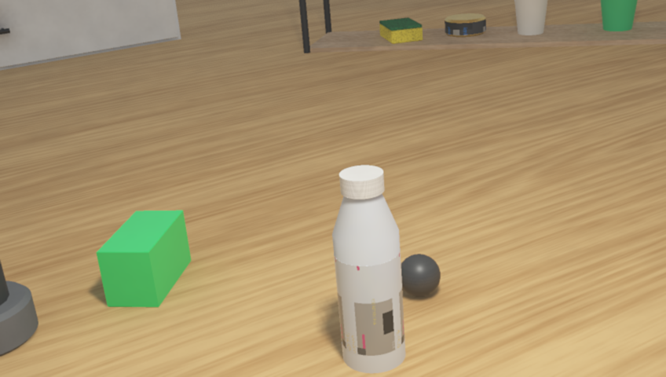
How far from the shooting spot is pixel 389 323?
55.0cm

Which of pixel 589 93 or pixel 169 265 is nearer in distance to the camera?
pixel 169 265

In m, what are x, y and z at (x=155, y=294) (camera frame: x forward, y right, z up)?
(0.671, -0.153, -0.091)

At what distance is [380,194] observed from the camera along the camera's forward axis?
0.53 meters

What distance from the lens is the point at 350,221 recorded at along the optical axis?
527 millimetres

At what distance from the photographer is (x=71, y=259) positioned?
2.564 feet

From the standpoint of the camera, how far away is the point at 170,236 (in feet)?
2.31

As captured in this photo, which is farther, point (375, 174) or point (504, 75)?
point (504, 75)

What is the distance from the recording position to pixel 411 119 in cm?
113.1

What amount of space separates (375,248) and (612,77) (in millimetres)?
874

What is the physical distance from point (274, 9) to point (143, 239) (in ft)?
5.45

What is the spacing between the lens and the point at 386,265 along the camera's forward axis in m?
0.53

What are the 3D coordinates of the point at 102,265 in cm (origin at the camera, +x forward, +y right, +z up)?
(66.9, -19.8, -6.6)

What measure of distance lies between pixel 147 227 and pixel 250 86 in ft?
2.40

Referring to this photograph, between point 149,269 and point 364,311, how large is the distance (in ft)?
0.70

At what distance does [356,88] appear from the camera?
4.348 feet

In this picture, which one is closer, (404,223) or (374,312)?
(374,312)
